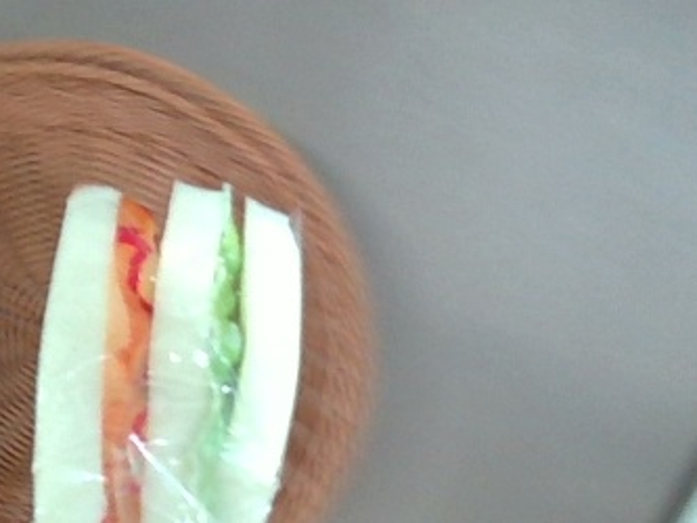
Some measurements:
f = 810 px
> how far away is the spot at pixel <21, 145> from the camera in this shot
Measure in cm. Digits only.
40
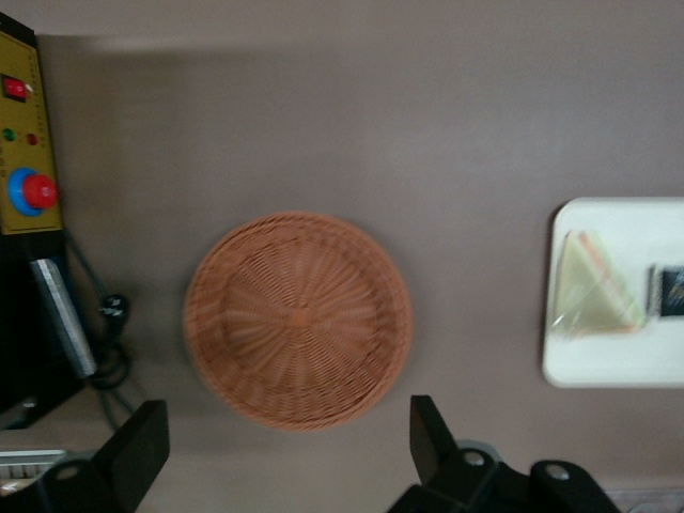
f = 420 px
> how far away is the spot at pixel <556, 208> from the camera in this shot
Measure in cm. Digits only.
57
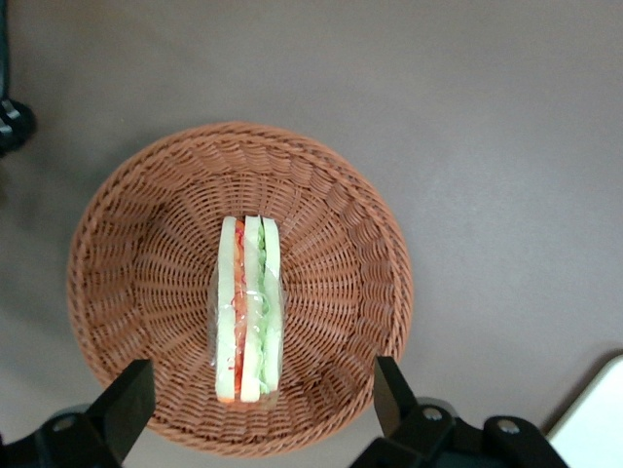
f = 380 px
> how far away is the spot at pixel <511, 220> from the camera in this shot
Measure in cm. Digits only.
36
